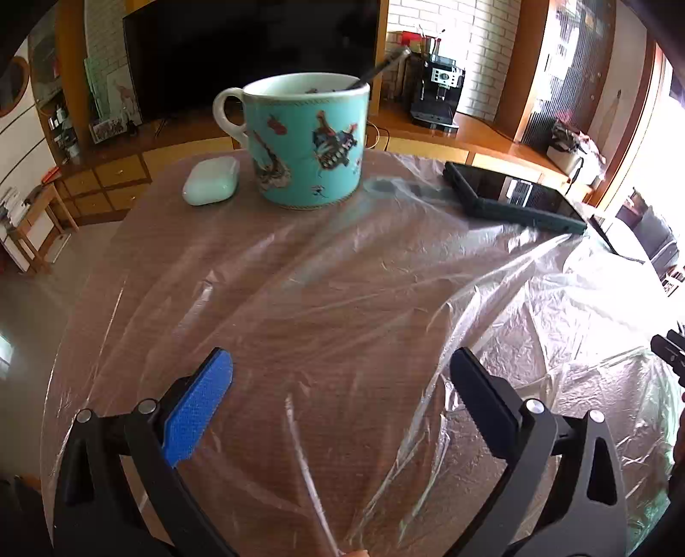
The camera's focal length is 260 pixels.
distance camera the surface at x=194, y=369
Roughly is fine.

In camera coordinates, the surface at x=194, y=369 has a depth of 106 mm.

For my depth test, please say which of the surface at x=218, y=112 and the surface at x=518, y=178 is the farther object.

Of the two, the surface at x=218, y=112 and the surface at x=518, y=178, the farther is the surface at x=518, y=178.

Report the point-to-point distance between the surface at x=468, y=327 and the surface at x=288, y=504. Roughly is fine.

The surface at x=468, y=327 and the surface at x=288, y=504 are 120 mm apart.

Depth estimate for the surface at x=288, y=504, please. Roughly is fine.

The distance from the camera to the surface at x=288, y=504 is 75 mm.

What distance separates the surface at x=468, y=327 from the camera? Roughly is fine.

Along the camera's viewing axis, the surface at x=468, y=327 is 126 mm out.

